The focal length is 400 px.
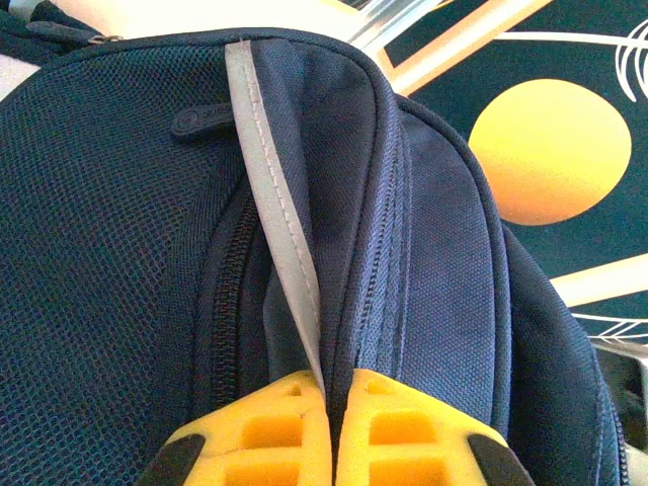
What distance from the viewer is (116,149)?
0.13 metres

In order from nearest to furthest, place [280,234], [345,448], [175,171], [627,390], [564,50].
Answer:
[345,448], [280,234], [175,171], [627,390], [564,50]

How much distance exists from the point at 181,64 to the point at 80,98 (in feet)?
0.12

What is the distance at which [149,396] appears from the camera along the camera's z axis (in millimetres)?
108

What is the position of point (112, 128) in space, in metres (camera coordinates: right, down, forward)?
(-0.072, -0.040, 0.136)

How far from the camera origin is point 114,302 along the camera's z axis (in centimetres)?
11.8

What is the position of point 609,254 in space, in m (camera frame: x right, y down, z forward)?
(0.348, 0.011, 0.480)

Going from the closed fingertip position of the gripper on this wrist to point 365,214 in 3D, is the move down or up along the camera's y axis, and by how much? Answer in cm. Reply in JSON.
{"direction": "up", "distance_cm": 4.2}

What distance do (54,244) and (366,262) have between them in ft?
0.33

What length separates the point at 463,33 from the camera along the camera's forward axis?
50.3 cm

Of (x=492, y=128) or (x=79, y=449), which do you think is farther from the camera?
(x=492, y=128)

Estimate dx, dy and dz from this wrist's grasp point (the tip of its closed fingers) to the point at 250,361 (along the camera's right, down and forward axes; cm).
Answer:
(-2.0, -0.4, 0.9)

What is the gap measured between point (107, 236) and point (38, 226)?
2.3cm

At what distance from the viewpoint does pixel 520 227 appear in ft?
1.72

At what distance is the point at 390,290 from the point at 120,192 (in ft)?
0.29

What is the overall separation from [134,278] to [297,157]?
6.1 centimetres

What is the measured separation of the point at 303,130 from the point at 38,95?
9.6cm

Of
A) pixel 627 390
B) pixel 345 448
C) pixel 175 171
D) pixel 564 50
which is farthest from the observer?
pixel 564 50

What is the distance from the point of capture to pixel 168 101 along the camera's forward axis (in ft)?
0.46

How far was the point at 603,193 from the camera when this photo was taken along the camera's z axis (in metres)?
0.47

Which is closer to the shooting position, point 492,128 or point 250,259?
point 250,259

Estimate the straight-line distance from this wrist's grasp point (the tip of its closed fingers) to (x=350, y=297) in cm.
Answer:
2.4

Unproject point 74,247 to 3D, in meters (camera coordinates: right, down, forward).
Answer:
(-0.077, 0.001, 0.124)

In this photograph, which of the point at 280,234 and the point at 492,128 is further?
the point at 492,128

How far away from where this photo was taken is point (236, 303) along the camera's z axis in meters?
0.11

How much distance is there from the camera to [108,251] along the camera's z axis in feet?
0.40

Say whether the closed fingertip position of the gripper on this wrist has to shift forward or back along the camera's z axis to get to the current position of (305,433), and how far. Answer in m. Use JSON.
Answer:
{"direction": "back", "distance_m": 0.029}
